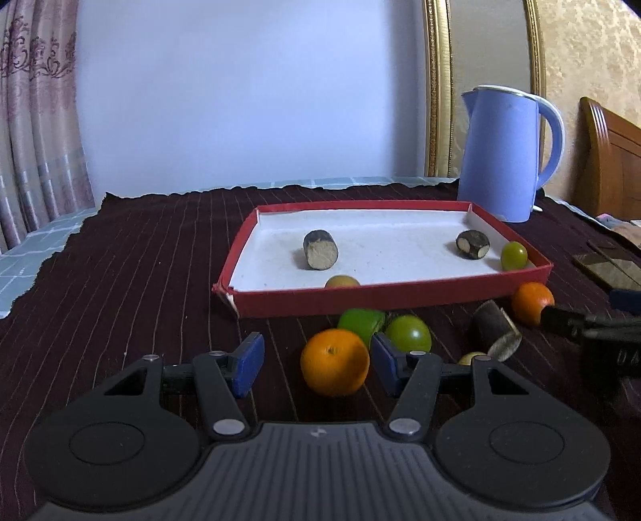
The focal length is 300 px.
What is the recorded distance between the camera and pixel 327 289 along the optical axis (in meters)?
0.225

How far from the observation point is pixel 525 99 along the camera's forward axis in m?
0.348

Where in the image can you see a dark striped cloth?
[140, 261]

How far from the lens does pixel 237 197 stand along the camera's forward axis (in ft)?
1.806

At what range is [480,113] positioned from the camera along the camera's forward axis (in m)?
0.403

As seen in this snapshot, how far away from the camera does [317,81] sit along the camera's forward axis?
76.0cm

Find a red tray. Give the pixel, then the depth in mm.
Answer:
(384, 299), 237 mm

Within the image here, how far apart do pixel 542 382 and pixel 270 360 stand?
0.666 ft

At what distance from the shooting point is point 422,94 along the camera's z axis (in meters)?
0.714

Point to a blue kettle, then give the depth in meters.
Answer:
[502,153], 0.400 meters

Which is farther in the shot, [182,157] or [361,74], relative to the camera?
[182,157]

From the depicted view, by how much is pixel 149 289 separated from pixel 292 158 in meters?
0.703

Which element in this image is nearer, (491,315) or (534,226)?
(491,315)

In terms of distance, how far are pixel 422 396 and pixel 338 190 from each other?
20.60 inches

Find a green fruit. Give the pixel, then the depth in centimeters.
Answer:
(513, 256), 27.8 centimeters

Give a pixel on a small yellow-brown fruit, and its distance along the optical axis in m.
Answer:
(341, 282), 0.244 m

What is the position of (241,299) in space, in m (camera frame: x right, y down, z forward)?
(-0.058, 0.024, 0.224)

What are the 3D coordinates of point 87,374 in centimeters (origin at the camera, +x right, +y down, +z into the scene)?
(-18.3, 8.5, 17.6)

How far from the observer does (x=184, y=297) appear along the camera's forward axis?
27.2 centimetres

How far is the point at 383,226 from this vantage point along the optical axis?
397 mm

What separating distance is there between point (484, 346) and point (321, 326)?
0.127 meters

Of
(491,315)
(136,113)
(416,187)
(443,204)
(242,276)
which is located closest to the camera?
(491,315)
